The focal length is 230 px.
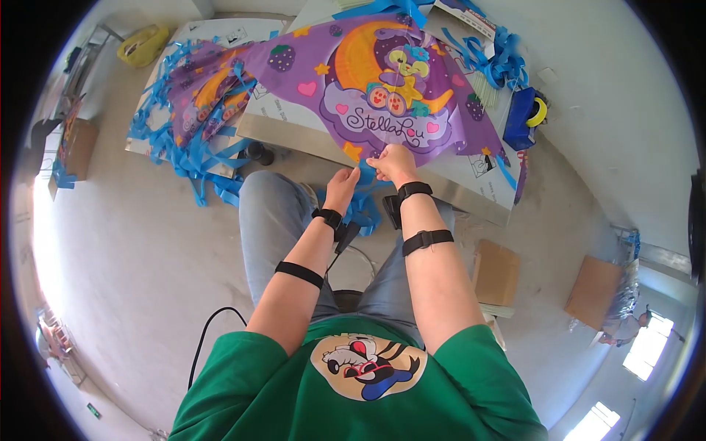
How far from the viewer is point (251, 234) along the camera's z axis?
438 mm

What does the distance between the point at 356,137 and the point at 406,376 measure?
0.470 m

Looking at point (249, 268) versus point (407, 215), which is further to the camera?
point (249, 268)

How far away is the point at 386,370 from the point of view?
0.774 ft

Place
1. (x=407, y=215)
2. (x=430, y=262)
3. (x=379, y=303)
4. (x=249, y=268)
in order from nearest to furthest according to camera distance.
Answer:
(x=430, y=262) < (x=407, y=215) < (x=249, y=268) < (x=379, y=303)

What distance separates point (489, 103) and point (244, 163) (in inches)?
36.10

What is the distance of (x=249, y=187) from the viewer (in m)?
0.447

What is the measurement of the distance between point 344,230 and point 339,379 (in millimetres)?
302

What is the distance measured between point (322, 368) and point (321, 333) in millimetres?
183

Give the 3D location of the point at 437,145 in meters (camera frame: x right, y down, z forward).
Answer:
(0.181, -0.189, 0.490)

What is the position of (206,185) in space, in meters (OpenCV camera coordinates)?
(-0.695, -0.183, 0.832)

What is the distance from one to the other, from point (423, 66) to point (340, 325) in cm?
65.9

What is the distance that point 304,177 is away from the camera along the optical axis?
0.901 m

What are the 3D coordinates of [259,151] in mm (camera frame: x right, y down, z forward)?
(-348, -255, 690)

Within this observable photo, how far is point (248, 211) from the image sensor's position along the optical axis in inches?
17.47

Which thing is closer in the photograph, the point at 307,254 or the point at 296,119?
the point at 307,254

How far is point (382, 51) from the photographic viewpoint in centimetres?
45.6

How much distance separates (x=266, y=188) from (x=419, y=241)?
0.331 meters

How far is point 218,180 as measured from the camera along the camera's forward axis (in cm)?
82.1

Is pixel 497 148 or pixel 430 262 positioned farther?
pixel 497 148

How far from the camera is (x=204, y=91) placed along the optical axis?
2.145 feet

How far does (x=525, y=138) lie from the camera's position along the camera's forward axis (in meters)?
0.474

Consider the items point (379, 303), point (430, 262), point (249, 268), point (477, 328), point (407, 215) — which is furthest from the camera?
point (379, 303)
